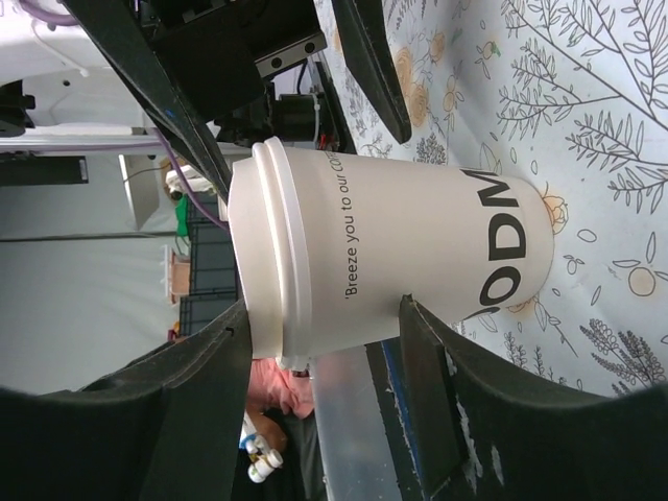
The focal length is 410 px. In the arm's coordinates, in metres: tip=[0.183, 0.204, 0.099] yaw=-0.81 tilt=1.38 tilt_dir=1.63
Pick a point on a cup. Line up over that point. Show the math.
Cup: at (386, 252)
Going straight down, the gripper lands at: (474, 296)
Offset right in the image: about 0.011 m, ignoring height (the point only appears left of the landing spot because of the viewpoint)
Offset up in the image: about 0.021 m
Image right, in the arm's axes = (cos(yaw), sin(yaw)) = (cos(-0.81), sin(-0.81)) = (0.689, -0.724)
Image up, in the arm's axes = (-sin(yaw), cos(yaw)) = (0.724, 0.689)
Move = offset right * image right + offset up * image up = 0.011 * (0.689, -0.724) + 0.021 * (0.724, 0.689) = (0.023, 0.007) m
New position = tip + move = (0.183, 0.204) + (0.023, 0.007) = (0.206, 0.211) m
Length of the move = sqrt(0.023^2 + 0.007^2) = 0.024 m
Already lined up (within 0.02 m)? 0.024 >= 0.02, so no
